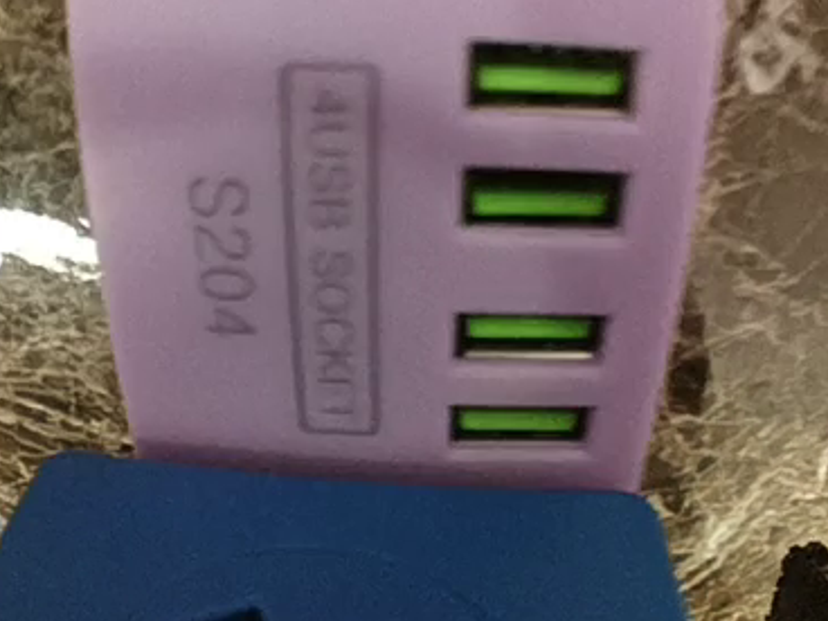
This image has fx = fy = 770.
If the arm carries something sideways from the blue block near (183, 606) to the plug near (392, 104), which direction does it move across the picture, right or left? Right
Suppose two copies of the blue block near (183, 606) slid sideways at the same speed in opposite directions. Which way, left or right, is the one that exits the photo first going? Left
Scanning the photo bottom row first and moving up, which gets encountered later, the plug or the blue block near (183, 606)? The plug
